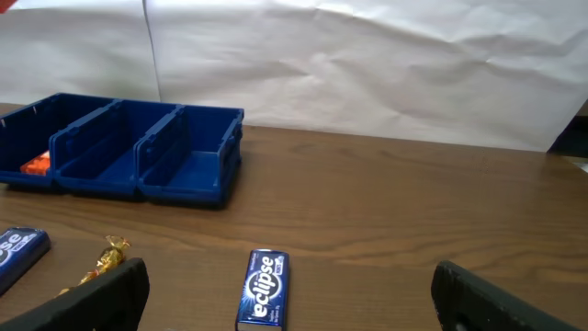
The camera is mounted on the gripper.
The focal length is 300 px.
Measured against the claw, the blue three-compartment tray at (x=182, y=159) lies left.
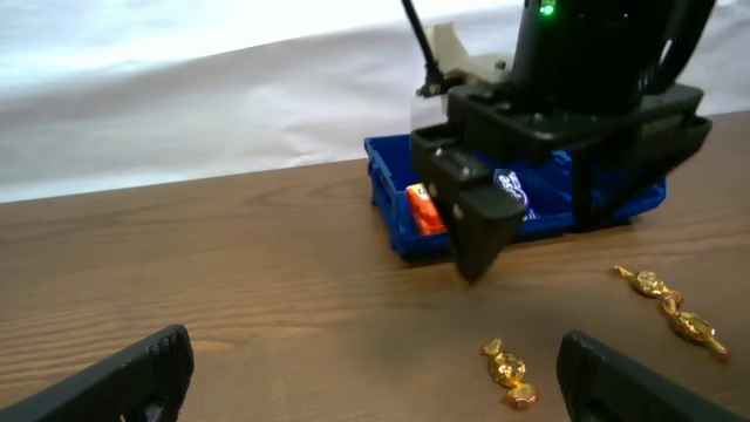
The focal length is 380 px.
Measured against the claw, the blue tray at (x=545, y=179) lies right.
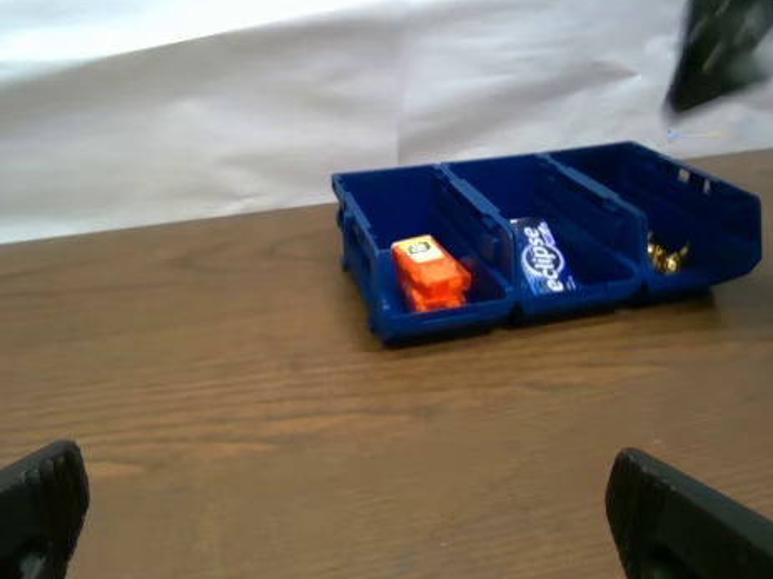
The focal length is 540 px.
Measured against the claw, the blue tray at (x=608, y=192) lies right.
